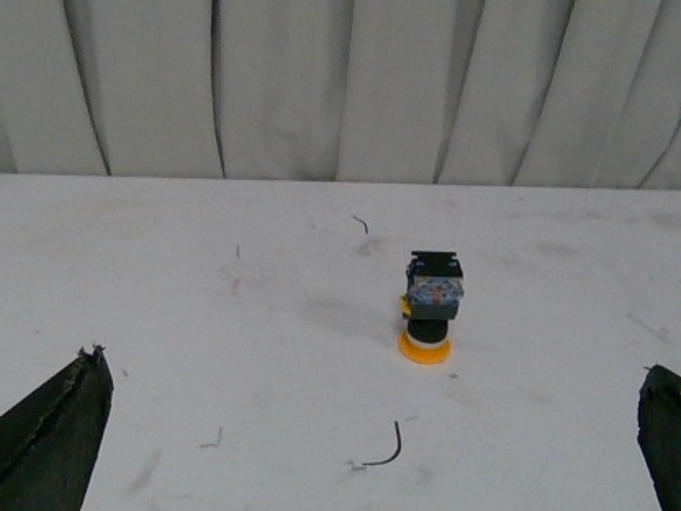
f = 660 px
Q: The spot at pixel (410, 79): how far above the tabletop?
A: around 12.6 centimeters
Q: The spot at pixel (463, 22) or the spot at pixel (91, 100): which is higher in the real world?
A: the spot at pixel (463, 22)
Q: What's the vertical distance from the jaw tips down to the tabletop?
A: around 25.6 centimeters
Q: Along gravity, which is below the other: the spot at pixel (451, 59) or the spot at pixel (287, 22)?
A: the spot at pixel (451, 59)
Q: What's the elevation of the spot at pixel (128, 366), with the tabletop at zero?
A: around 0.0 centimeters
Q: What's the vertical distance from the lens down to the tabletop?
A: around 32.7 centimeters
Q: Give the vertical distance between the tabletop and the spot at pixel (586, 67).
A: around 14.8 centimeters
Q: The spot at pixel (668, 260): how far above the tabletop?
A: around 0.0 centimeters
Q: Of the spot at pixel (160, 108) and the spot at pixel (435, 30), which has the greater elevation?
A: the spot at pixel (435, 30)
